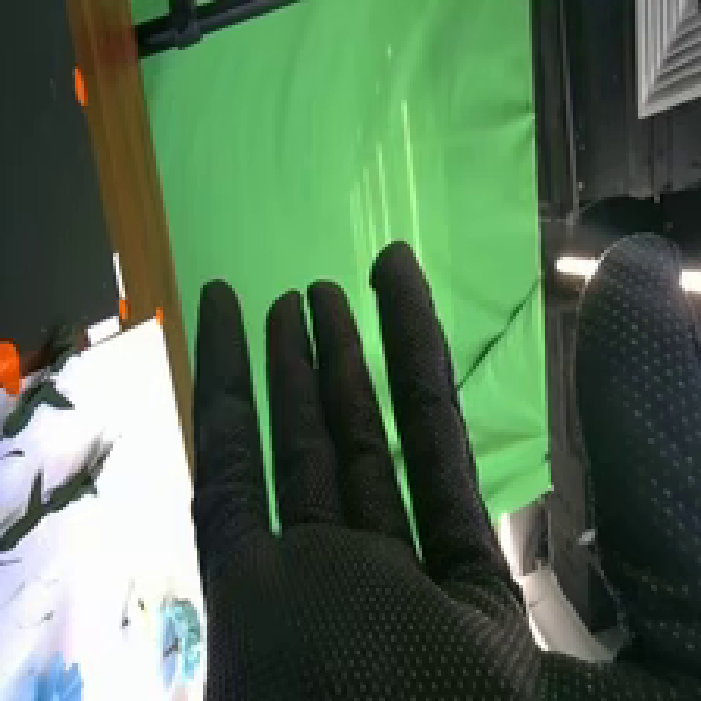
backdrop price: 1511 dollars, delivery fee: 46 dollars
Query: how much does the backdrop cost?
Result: 1511 dollars
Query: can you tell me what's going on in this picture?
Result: a black-gloved hand is held up in front of a hanging green backdrop, with a white surface carrying leafy stems and bluish flower-like bits off to the left.
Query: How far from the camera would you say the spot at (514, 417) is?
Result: Approximately 146.8cm.
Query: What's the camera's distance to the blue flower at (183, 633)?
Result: Its depth is about 32.7cm.
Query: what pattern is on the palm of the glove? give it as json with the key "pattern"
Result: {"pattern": "small dots"}
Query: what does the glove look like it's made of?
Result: it looks like a stretchy knit fabric with small grippy dots on it.
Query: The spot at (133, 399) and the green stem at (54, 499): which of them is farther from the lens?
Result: The spot at (133, 399) is more distant.
